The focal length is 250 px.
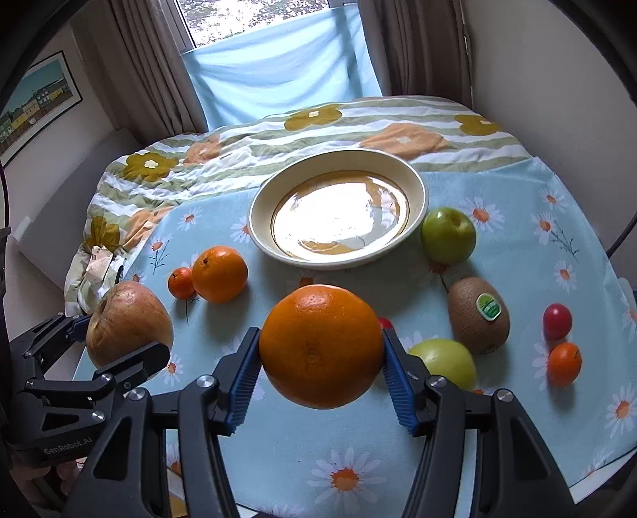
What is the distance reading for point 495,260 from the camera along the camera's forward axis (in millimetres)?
198

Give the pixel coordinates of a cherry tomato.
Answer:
[557, 321]

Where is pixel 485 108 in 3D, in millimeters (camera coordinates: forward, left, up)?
(835, -864, 854)

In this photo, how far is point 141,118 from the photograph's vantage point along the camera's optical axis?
3.314ft

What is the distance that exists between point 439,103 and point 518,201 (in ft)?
3.28

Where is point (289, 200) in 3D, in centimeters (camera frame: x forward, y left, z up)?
(30.5, 3.9, 9.3)

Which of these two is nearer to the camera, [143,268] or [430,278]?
[430,278]

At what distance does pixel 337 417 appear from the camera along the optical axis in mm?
159

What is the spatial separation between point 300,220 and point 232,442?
24.1cm

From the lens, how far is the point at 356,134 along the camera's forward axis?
770 millimetres

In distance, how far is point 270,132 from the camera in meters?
0.92

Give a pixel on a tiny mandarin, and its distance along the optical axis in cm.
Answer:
[181, 283], 24.7 cm

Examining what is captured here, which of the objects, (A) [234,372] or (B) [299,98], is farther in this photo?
(B) [299,98]

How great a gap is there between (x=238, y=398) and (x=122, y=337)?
9.0cm

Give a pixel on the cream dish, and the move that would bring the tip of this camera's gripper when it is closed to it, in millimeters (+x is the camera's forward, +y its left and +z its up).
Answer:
(415,187), offset (110, -103, 128)

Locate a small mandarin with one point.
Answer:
[563, 365]

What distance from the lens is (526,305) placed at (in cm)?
16.3

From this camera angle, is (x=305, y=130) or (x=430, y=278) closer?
(x=430, y=278)

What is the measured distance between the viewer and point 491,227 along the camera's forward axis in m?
0.22

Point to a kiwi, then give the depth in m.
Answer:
(479,315), 0.142 m

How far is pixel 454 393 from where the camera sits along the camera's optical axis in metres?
0.06

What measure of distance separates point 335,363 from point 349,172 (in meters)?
0.28

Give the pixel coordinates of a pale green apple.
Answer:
[443, 365]
